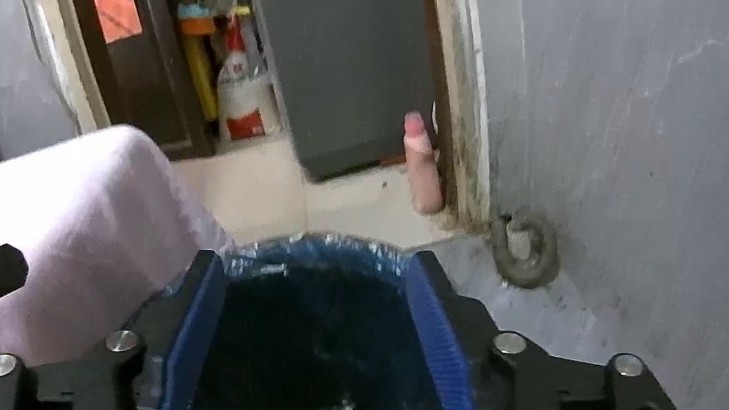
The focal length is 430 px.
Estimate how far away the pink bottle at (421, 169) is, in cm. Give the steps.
Actual span ≈ 24.5 cm
Edge pixels: (411, 112), (430, 214)
Apparent span = √((430 - 411)² + (214 - 112)²) = 104 px
Distance = focal length × actual span / apparent span = 430 × 24.5 / 104 = 101.3 cm
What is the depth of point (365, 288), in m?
0.33
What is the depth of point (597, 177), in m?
0.54
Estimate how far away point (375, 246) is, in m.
0.33
